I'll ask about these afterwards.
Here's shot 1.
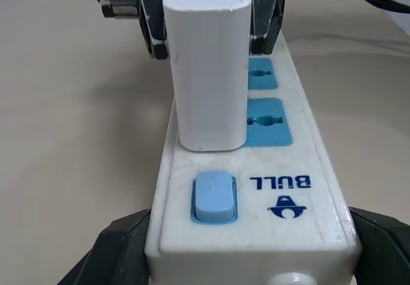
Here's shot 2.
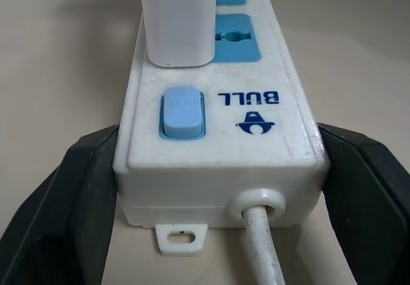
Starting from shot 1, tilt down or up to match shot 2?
down
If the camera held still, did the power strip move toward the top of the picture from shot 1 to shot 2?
yes
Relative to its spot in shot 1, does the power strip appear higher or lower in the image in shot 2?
higher
